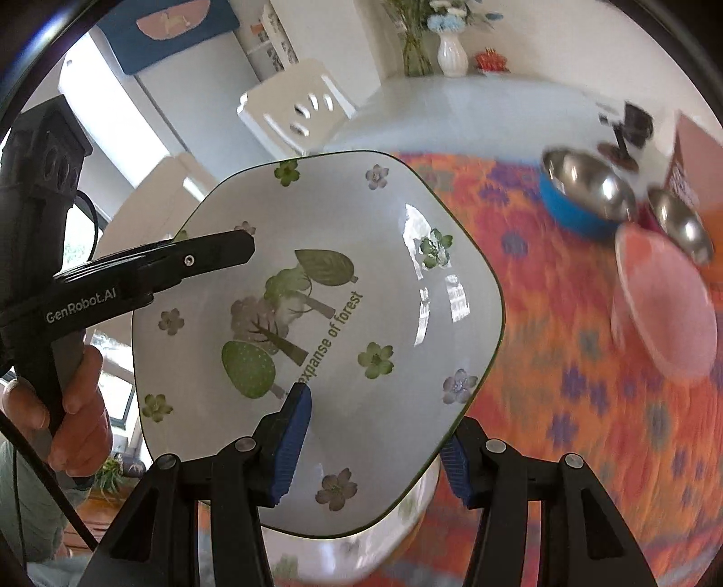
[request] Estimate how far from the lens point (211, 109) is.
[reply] 0.654 meters
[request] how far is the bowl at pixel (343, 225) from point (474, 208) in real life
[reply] 0.197 meters
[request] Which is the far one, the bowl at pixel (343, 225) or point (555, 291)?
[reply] point (555, 291)
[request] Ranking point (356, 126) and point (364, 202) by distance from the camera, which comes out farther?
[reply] point (356, 126)
